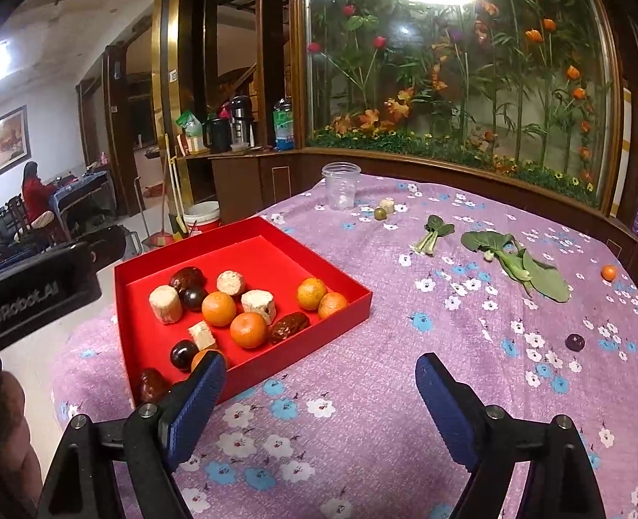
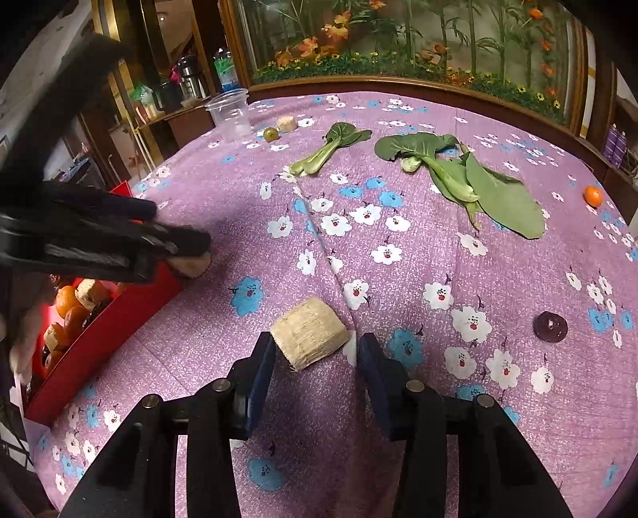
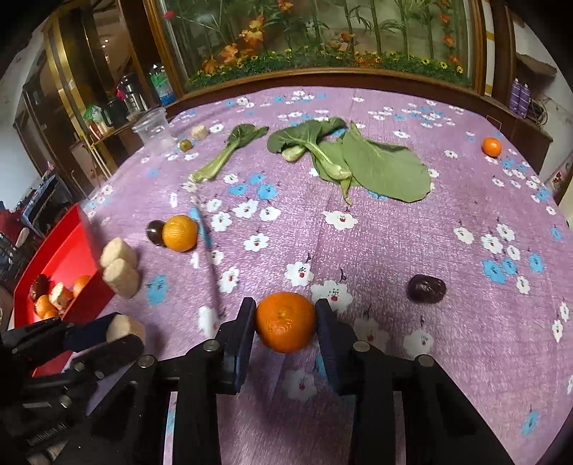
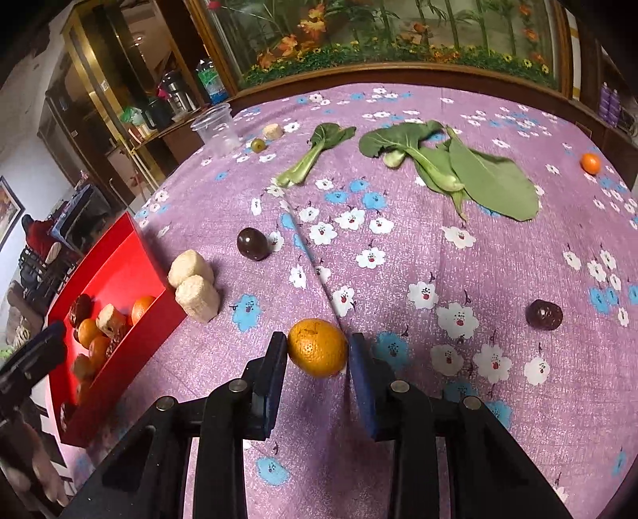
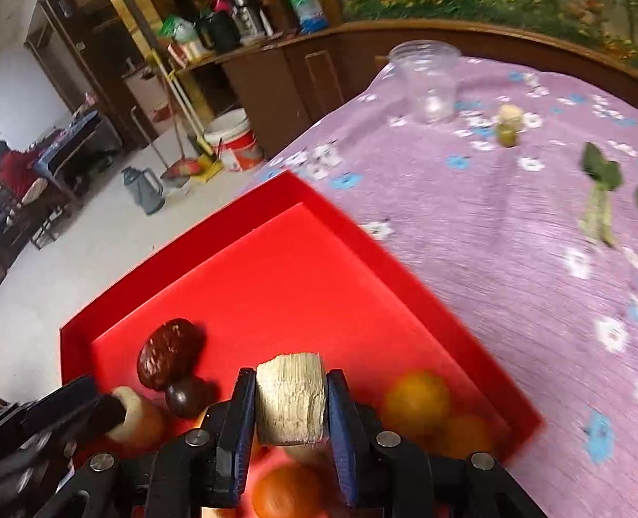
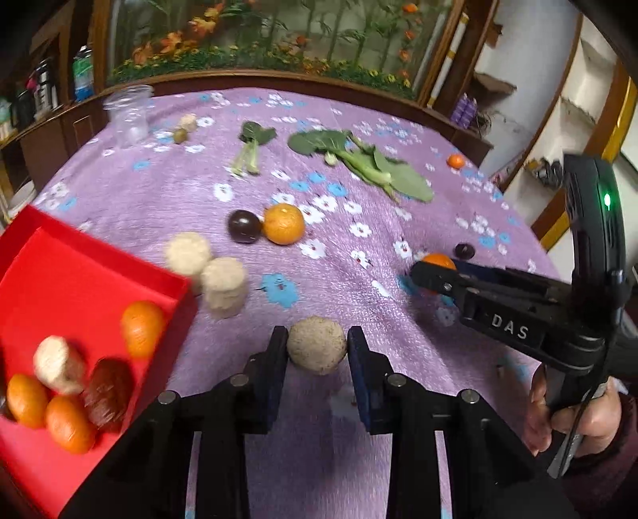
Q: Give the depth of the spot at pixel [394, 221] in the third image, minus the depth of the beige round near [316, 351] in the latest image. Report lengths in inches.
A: 2.1 inches.
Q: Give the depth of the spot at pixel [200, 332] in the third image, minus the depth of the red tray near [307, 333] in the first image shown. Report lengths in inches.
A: -3.2 inches.
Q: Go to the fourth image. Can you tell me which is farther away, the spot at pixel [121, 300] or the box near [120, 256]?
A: The box near [120, 256].
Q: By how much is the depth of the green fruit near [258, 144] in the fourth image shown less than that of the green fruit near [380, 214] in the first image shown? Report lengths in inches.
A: 6.6 inches.
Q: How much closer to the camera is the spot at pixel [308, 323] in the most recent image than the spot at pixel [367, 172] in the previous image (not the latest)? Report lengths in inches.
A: 6.3 inches.
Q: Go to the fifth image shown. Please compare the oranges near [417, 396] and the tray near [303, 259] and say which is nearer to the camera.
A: The oranges.
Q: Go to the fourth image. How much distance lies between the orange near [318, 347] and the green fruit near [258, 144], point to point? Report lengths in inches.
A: 12.7 inches.
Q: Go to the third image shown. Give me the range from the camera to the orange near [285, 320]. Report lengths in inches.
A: 4.0 inches.
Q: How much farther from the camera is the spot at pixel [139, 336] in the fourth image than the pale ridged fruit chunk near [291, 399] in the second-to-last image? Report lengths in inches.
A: 2.1 inches.
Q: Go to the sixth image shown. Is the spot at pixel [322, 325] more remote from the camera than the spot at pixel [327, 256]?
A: No.
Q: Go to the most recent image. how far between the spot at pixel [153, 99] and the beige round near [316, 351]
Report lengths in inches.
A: 25.3 inches.
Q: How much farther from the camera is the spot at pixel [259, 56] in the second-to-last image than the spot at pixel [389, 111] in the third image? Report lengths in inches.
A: 34.3 inches.
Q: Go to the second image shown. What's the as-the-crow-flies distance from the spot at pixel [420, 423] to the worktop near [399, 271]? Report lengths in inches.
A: 4.2 inches.
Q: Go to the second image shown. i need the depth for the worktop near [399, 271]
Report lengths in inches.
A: 5.9 inches.
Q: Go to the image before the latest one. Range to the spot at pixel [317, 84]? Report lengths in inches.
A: 50.2 inches.
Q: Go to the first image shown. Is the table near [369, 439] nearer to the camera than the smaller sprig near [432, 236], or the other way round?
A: The table.
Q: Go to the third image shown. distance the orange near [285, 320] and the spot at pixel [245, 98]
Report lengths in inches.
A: 20.6 inches.
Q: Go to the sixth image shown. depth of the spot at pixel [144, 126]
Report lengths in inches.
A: 9.9 inches.
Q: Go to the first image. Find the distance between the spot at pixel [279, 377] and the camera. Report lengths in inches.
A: 8.4 inches.
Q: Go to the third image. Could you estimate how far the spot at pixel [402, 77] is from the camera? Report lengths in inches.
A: 28.6 inches.
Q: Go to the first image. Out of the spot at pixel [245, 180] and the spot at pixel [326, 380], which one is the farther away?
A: The spot at pixel [245, 180].
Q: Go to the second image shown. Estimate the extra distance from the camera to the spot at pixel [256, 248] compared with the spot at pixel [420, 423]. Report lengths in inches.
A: 5.0 inches.
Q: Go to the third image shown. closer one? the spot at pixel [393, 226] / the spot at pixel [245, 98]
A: The spot at pixel [393, 226].
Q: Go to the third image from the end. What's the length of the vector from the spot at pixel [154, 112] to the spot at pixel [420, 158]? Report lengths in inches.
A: 67.5 inches.
